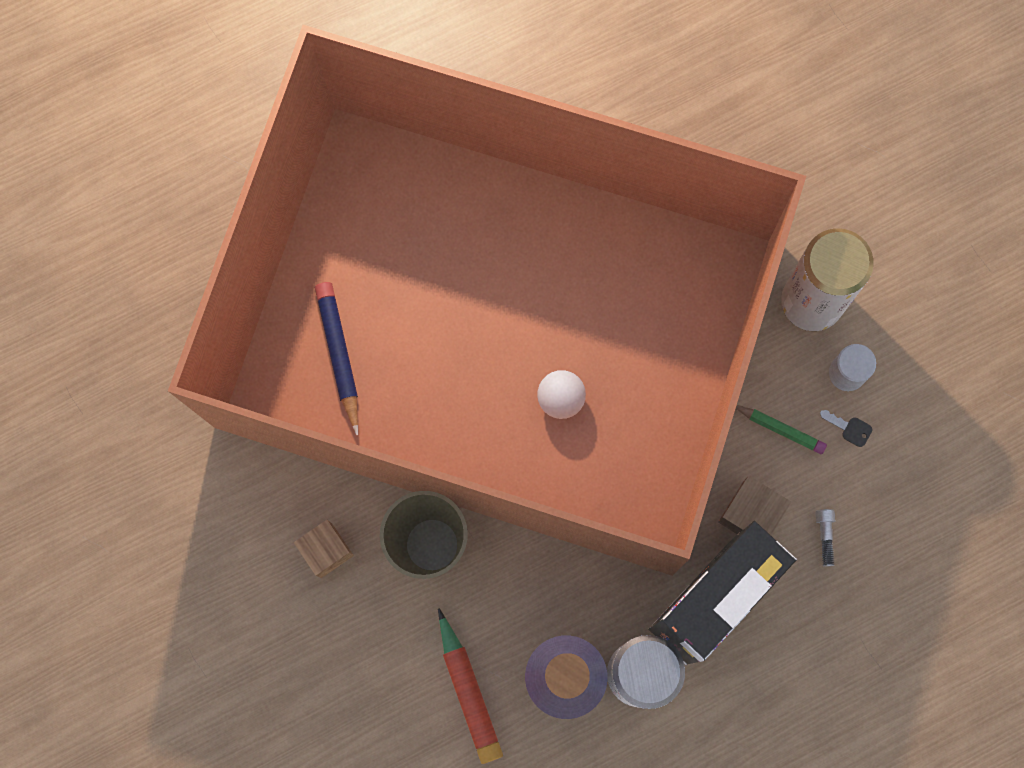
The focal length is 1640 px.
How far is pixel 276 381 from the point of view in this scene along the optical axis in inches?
54.08

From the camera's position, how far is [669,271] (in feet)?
4.537

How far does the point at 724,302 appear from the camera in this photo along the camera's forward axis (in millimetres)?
1377

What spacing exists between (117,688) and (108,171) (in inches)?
17.33

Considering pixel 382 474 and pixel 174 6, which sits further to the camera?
pixel 174 6

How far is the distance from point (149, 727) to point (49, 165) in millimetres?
488

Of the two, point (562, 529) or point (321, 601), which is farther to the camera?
point (321, 601)

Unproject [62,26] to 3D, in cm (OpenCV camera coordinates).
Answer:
(-39.6, -31.5, 144.0)

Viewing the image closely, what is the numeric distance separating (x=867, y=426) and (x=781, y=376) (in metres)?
0.082

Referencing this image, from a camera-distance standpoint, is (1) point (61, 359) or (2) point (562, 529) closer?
(2) point (562, 529)

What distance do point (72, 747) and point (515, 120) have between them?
0.618m

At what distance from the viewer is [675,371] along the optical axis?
4.485ft

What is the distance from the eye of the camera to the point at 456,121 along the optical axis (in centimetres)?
134.5

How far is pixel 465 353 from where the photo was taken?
1374mm

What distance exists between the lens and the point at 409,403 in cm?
136.7

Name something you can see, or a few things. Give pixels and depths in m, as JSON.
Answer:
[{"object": "cup", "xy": [423, 534], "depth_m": 1.346}]

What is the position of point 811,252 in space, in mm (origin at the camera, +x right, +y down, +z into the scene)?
(228, -100, 1248)

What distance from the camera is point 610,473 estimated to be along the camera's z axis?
1.352 metres
